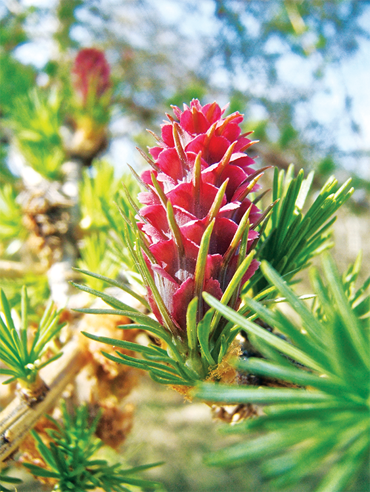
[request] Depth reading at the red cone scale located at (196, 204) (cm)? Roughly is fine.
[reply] 5 cm
